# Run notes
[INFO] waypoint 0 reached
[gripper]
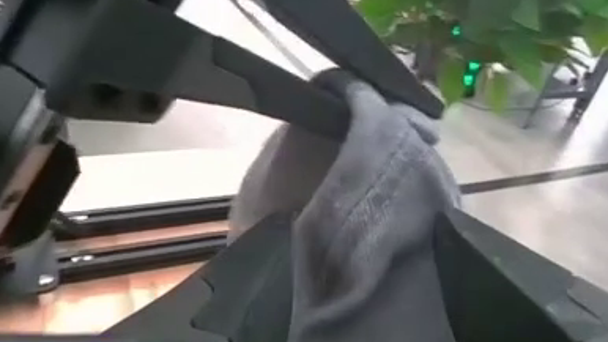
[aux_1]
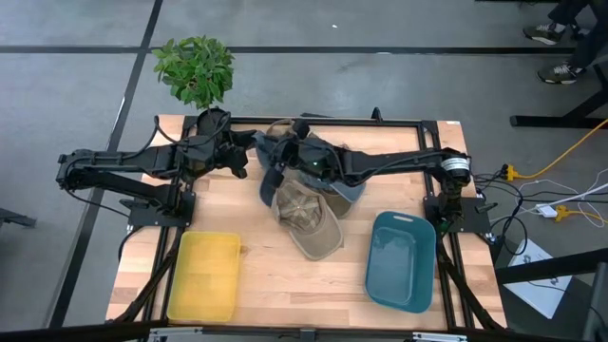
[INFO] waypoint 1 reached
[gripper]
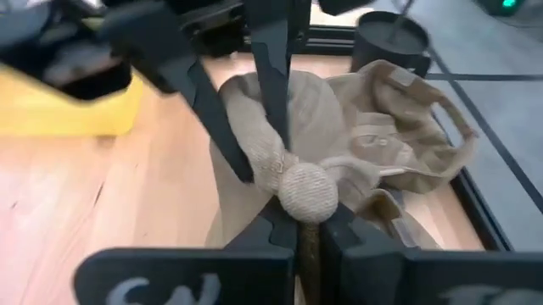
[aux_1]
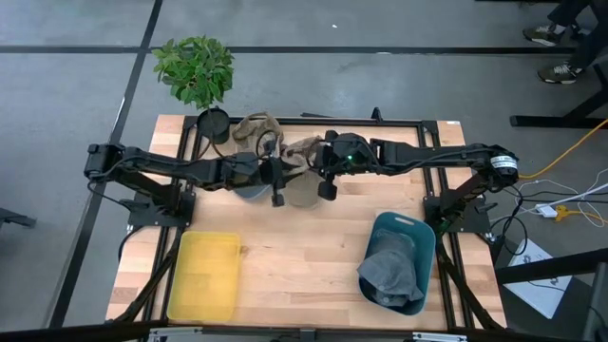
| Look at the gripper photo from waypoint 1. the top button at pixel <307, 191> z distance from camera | 3.0 inches |
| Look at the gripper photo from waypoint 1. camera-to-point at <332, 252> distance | 2.6 inches |
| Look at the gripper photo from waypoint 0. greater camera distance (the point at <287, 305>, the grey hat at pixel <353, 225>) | The grey hat at pixel <353, 225> |
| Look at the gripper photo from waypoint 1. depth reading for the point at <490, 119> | 68.1 inches |
